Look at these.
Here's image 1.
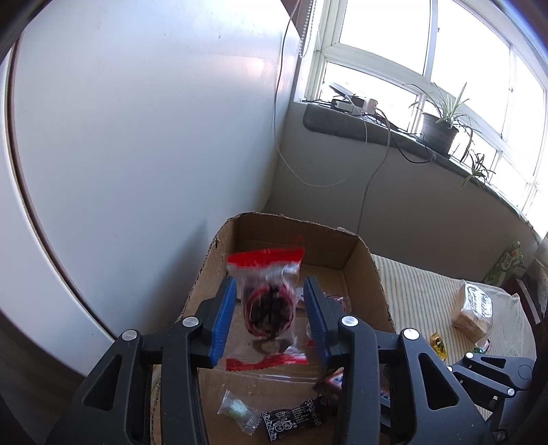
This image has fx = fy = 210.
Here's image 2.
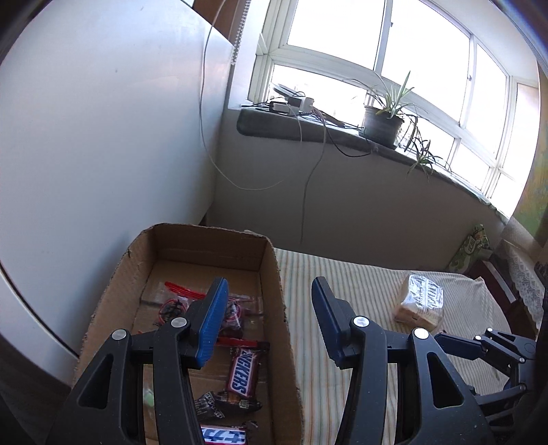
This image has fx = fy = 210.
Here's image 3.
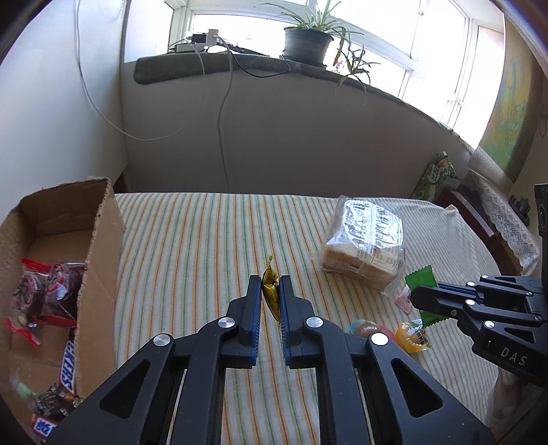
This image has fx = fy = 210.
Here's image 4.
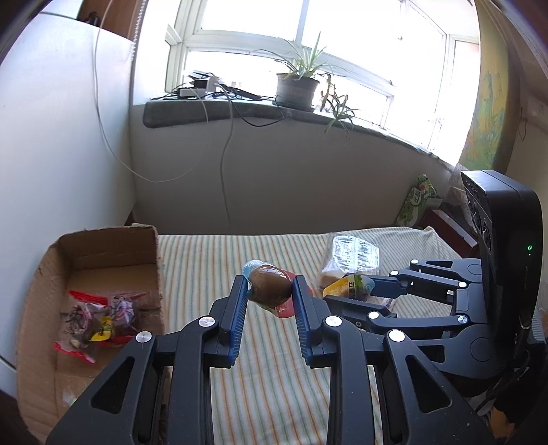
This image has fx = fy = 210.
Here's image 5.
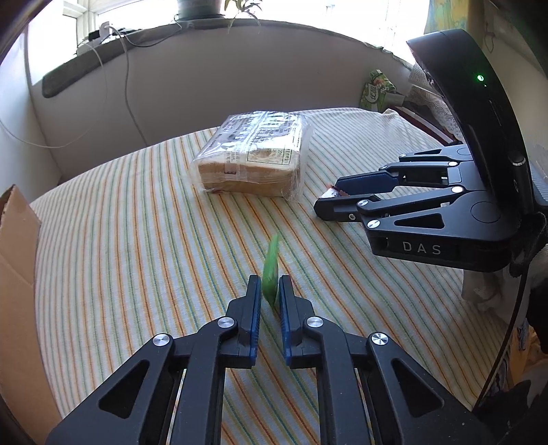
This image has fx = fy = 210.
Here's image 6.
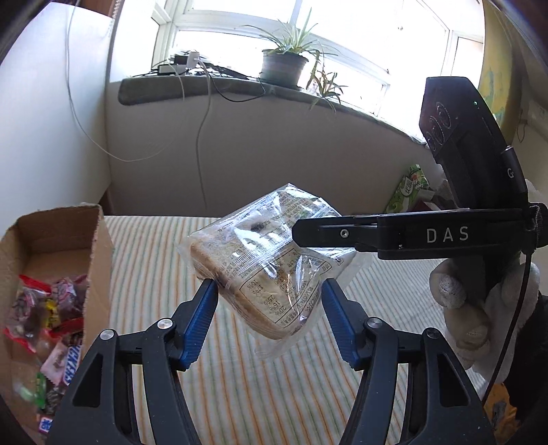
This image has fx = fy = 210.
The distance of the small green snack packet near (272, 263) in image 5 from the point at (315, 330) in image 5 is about 5 cm.
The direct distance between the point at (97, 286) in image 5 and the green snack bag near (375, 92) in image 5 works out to 100 cm.
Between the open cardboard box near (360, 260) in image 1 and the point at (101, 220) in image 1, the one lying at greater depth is the open cardboard box near (360, 260) in image 1.
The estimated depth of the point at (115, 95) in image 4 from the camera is 33 cm.
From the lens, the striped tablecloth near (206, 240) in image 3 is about 21 cm away.
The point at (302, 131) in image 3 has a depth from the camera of 56 cm.
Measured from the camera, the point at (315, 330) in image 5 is 7 cm away.
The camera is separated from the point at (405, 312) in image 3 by 18 cm.
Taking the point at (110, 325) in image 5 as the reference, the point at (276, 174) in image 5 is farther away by 6 cm.
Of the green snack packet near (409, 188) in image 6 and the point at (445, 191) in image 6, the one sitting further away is the point at (445, 191) in image 6.
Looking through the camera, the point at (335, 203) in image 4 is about 79 cm away.
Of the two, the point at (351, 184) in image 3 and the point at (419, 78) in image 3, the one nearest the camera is the point at (351, 184) in image 3.
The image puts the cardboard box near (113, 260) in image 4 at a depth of 23 cm.
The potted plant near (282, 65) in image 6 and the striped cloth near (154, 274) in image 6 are 60 cm apart.
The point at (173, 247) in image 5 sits 14 cm from the camera.
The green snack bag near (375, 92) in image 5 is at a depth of 67 cm.
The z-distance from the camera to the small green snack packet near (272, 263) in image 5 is 11 cm.
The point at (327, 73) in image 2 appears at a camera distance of 101 cm.
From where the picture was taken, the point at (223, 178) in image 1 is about 26 cm away.
